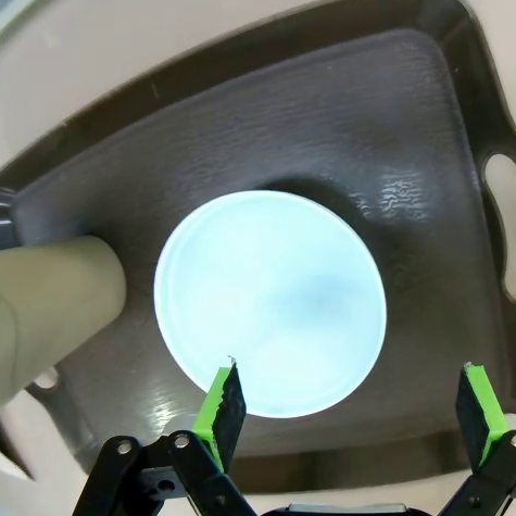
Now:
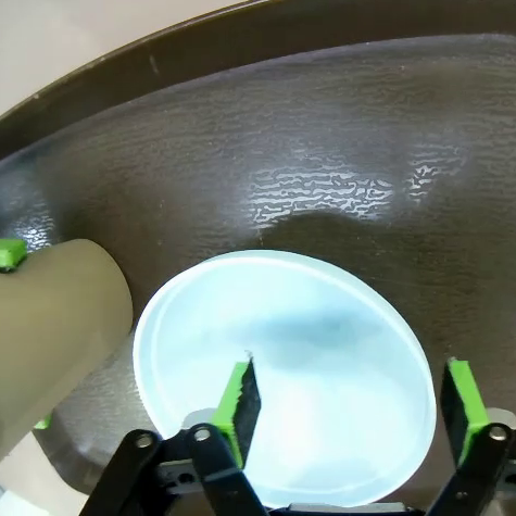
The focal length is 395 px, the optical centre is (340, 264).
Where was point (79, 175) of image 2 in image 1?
[99, 185]
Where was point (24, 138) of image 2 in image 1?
[49, 163]
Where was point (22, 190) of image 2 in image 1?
[47, 208]
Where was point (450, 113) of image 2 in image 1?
[368, 92]
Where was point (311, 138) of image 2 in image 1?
[274, 127]
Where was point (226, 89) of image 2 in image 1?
[209, 102]
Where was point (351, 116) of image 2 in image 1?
[299, 107]
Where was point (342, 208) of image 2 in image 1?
[303, 172]
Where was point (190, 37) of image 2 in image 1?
[181, 67]
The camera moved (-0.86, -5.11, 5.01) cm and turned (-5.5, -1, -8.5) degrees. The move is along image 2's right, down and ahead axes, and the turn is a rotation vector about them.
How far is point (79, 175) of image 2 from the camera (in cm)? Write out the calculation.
Same point in image 1: (99, 185)
Lens distortion: too large to triangulate
Depth by eye ≈ 17.6 cm
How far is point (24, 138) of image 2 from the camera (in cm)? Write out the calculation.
Same point in image 1: (49, 163)
Lens distortion: too large to triangulate
Depth by eye ≈ 16.7 cm
